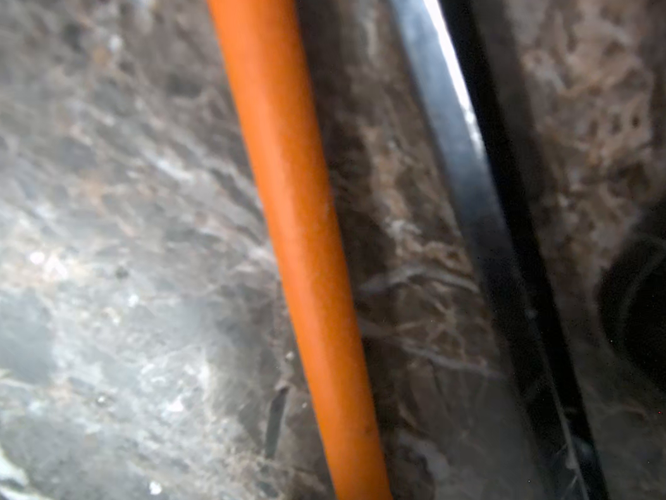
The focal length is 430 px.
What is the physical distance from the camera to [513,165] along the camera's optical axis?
69 mm

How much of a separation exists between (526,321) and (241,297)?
0.051 meters

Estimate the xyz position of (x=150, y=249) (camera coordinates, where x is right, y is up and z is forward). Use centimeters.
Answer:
(-3.1, 0.0, 7.6)

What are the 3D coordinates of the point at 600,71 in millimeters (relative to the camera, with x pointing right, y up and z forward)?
(41, 25, 66)

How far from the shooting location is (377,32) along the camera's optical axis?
2.59 inches

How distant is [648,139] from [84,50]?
0.291 feet

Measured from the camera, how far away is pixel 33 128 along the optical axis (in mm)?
71

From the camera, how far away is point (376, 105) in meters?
0.068

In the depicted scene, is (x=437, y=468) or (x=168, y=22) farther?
(x=437, y=468)

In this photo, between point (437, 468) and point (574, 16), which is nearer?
point (574, 16)

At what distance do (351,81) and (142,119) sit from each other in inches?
1.31

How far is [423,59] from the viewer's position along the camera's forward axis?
2.51 inches

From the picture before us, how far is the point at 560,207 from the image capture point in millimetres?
72

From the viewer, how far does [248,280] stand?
7.7cm

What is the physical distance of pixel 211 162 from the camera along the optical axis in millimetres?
71

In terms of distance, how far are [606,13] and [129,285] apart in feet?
0.285

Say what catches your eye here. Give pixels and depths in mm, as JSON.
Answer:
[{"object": "orange-sleeved metal hex key", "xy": [296, 198], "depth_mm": 63}]

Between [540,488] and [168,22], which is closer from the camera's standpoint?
[168,22]
